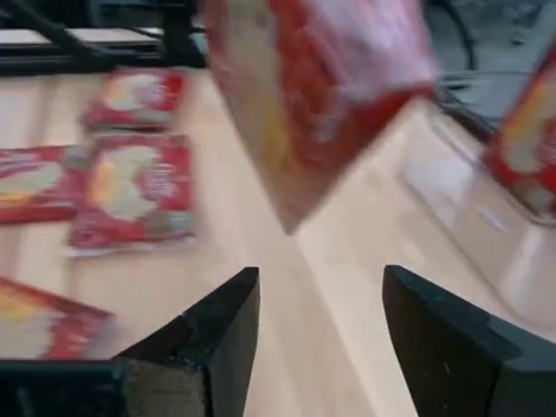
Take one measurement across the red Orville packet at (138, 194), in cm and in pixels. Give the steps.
Physical span ≈ 9.7 cm
Edges: (84, 194), (192, 194)
Span in the image = 192 − 84 = 108 px
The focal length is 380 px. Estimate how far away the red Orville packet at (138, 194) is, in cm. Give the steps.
Depth = focal length × physical span / span in the image = 380 × 9.7 / 108 = 34.1 cm
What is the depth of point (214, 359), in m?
0.061
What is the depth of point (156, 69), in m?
0.555
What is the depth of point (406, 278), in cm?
9.4
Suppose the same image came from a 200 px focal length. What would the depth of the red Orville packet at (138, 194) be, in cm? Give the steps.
Depth = focal length × physical span / span in the image = 200 × 9.7 / 108 = 18.0 cm
